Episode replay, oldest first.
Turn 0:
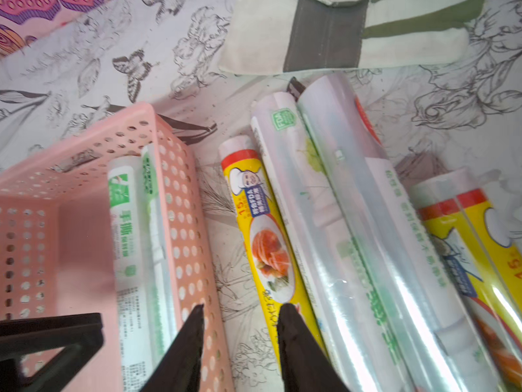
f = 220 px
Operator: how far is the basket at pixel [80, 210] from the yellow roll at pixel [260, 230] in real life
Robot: Approximately 276 mm.
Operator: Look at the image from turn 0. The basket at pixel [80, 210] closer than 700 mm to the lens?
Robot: Yes.
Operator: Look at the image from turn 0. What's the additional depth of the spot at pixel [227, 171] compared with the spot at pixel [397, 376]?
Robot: Approximately 59 mm.
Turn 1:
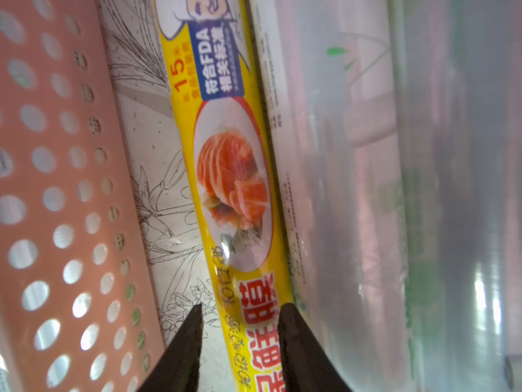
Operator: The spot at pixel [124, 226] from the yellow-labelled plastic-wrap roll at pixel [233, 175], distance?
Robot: Approximately 79 mm.
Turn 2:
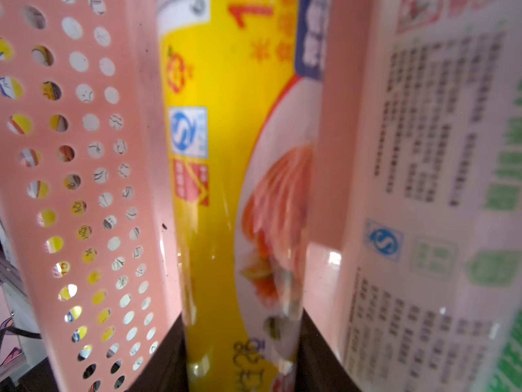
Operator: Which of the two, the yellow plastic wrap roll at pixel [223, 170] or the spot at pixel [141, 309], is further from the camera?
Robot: The spot at pixel [141, 309].
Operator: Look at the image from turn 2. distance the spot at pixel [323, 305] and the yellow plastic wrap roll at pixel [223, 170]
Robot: Approximately 114 mm.
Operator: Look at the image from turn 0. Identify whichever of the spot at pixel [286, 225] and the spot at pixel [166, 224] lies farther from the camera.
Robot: The spot at pixel [286, 225].
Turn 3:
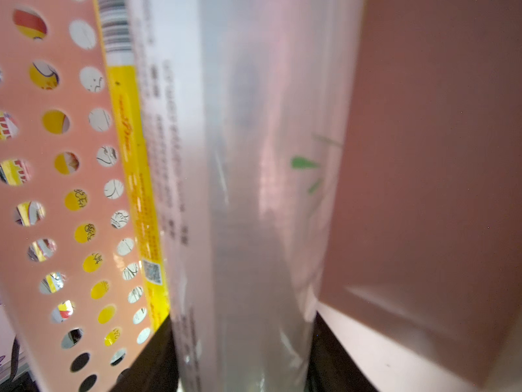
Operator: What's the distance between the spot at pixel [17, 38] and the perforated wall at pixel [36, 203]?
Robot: Approximately 52 mm.
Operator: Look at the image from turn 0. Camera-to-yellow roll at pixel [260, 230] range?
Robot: Approximately 194 mm.
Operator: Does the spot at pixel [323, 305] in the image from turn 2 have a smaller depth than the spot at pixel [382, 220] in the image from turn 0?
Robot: Yes.
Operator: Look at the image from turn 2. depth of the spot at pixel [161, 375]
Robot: Approximately 60 mm.
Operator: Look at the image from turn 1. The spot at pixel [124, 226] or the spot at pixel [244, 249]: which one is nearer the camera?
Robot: The spot at pixel [244, 249].
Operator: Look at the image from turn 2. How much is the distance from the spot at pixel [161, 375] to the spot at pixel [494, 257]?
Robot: Approximately 91 mm.
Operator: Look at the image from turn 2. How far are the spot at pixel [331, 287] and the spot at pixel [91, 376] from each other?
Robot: Approximately 168 mm.
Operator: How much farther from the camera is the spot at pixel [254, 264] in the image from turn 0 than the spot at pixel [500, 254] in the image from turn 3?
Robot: 120 mm.
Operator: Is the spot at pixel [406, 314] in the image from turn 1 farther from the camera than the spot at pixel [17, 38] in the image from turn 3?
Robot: Yes.
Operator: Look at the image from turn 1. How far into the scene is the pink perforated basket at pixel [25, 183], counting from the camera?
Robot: Approximately 70 mm.
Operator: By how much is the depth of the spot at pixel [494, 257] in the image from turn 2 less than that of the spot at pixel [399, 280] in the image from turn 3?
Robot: 28 mm.
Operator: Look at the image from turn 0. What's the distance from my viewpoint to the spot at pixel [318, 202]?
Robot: Approximately 179 mm.
